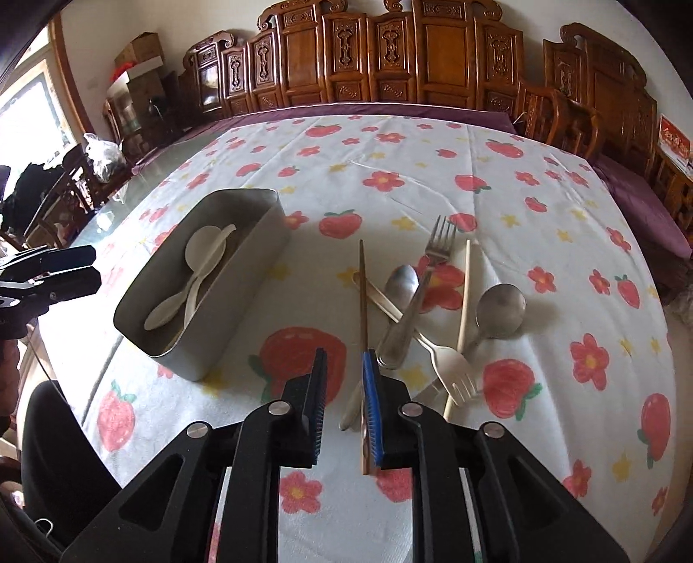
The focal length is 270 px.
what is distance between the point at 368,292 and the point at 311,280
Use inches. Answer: 2.3 in.
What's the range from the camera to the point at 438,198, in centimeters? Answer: 31.1 cm.
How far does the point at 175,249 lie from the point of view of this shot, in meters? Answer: 0.269 m.
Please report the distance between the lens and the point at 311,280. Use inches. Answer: 10.1 in.
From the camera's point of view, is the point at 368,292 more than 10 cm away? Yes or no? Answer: Yes.
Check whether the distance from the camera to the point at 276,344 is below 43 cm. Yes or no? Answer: Yes.
